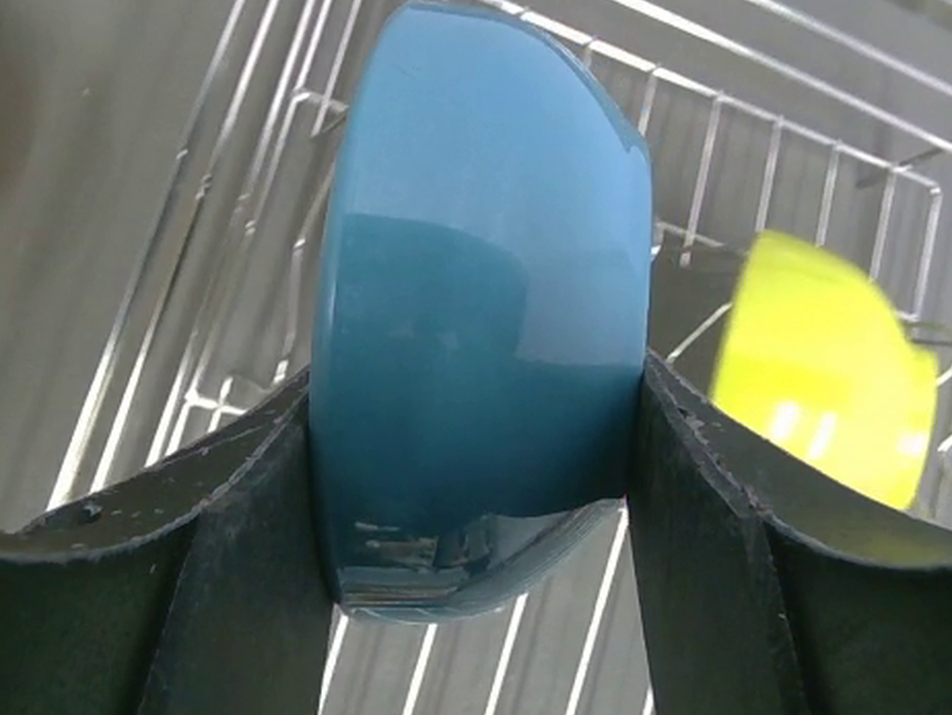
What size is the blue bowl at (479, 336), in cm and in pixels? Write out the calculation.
Physical span ~ 9.3 cm
Opposite edges: (450, 616), (512, 20)
Span in pixels = sqrt((512 - 450)**2 + (616 - 20)**2) = 599 px
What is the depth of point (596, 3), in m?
0.34
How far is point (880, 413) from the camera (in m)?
0.24
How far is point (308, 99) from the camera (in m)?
0.30
